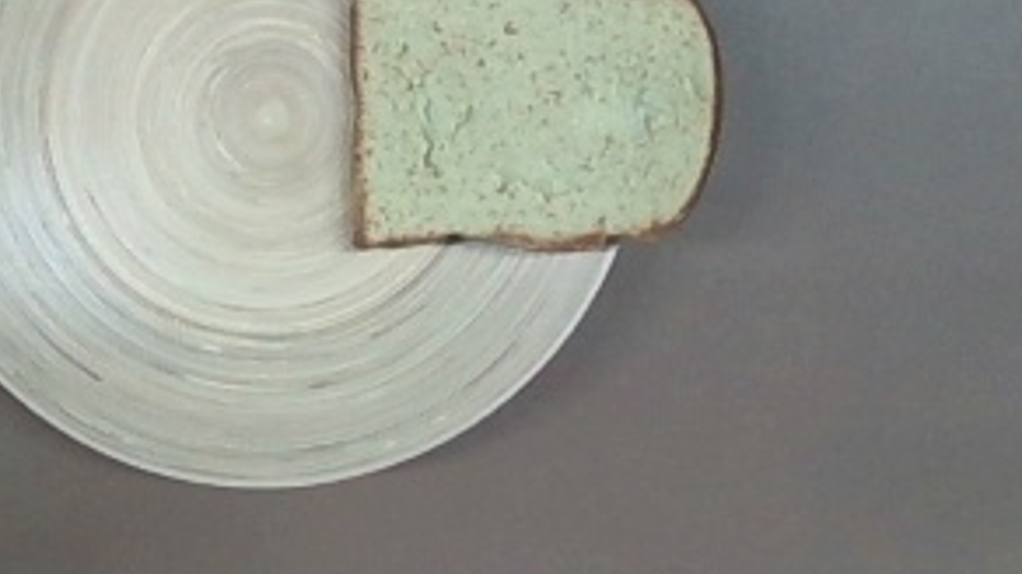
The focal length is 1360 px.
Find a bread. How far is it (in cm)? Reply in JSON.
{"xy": [537, 103], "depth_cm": 52.3}
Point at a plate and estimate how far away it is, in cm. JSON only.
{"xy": [117, 36], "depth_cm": 55.9}
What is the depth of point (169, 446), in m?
0.564
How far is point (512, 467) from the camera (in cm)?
59.2
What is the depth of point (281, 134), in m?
0.568
